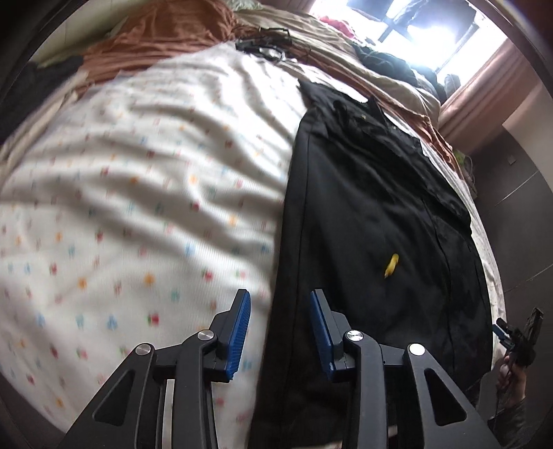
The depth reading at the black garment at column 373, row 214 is 0.22 meters.
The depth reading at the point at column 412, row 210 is 0.27 meters.
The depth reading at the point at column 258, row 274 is 0.15 meters.
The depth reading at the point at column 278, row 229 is 0.18 meters.
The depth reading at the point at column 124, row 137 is 0.15 meters.
